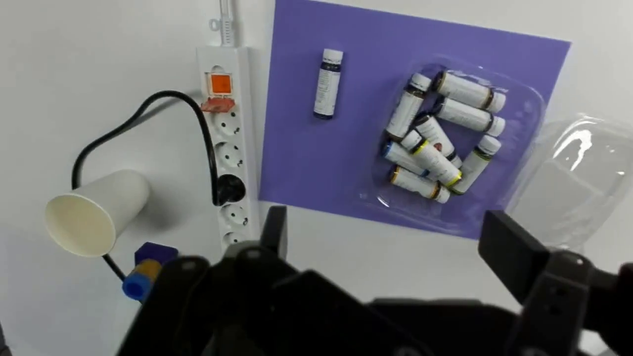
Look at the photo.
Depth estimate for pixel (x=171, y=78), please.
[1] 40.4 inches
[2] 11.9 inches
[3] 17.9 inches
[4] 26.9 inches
[3]
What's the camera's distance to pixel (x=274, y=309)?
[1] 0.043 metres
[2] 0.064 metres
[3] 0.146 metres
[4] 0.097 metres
[4]
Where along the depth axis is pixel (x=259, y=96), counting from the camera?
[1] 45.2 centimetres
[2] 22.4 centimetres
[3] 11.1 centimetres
[1]
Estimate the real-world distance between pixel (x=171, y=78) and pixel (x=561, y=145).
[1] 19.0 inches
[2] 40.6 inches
[1]
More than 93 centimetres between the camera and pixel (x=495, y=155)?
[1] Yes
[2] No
[2]
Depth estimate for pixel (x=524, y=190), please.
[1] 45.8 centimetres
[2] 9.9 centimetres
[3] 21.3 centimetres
[1]
